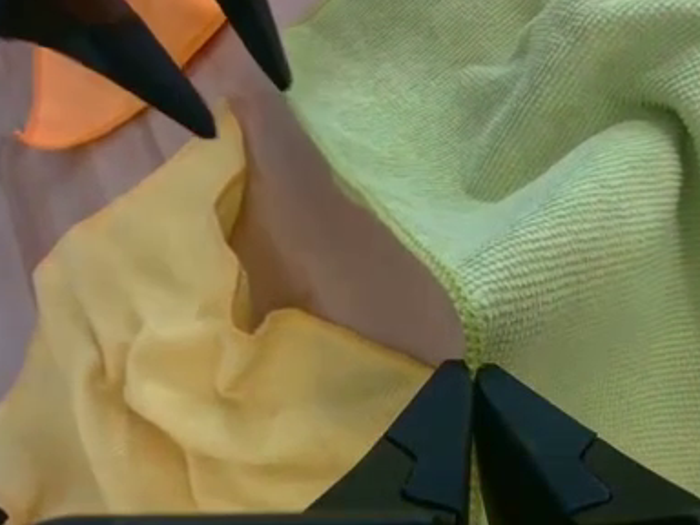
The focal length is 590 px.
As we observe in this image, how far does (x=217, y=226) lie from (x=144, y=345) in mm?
60

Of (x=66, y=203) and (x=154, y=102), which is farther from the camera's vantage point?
(x=66, y=203)

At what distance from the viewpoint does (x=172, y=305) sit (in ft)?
0.92

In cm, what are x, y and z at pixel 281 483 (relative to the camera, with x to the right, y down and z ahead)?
(-2.6, 8.6, 23.2)

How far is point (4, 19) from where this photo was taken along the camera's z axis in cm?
20.0

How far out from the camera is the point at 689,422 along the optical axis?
0.507 ft

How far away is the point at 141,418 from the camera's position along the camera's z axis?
0.27 meters

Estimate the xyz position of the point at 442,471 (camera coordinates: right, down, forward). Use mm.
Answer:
(10, 23, 65)

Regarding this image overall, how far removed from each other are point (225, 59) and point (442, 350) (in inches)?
7.44

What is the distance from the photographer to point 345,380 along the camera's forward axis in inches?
8.87

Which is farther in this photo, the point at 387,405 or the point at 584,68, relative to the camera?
the point at 387,405

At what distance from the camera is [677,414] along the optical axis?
156 mm

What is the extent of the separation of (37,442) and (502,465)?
30.9 centimetres

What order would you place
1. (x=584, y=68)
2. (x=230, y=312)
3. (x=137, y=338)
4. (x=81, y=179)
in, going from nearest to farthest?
(x=584, y=68)
(x=230, y=312)
(x=137, y=338)
(x=81, y=179)

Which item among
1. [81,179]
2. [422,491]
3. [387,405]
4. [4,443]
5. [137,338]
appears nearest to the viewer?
[422,491]

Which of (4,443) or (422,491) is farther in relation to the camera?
(4,443)

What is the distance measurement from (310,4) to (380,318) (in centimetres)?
15.2

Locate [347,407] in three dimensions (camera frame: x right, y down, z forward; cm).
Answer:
(-0.1, 5.4, 22.1)

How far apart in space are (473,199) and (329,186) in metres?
0.08

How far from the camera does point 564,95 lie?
0.571ft

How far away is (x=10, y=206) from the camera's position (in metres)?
0.40

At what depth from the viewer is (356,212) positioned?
246mm

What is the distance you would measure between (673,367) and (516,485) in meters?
0.11
